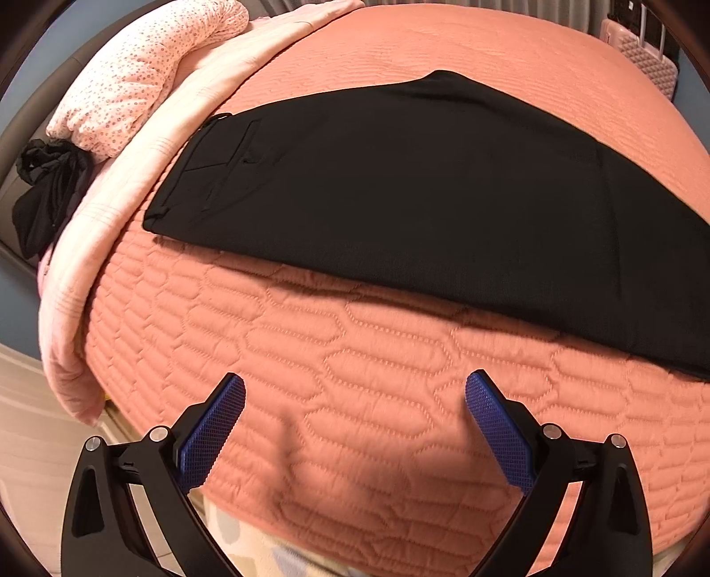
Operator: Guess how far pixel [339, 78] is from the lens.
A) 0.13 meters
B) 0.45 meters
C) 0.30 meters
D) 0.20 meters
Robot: C
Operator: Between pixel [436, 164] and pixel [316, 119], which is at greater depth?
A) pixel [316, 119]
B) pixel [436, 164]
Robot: A
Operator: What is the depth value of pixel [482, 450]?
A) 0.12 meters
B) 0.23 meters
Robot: A
